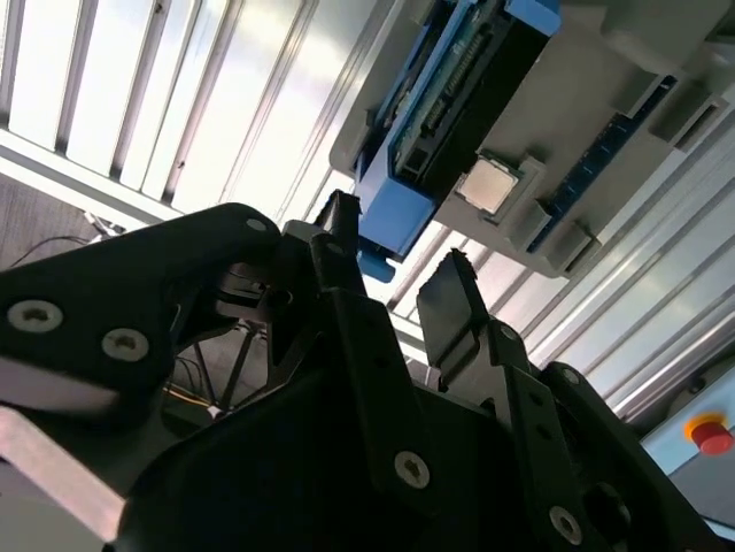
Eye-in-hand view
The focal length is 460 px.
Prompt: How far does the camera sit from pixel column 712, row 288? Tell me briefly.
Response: Somewhere near 378 mm.

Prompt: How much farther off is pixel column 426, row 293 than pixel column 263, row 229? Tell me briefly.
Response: 45 mm.

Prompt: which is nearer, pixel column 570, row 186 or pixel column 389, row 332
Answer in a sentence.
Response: Pixel column 389, row 332 is the nearer one.

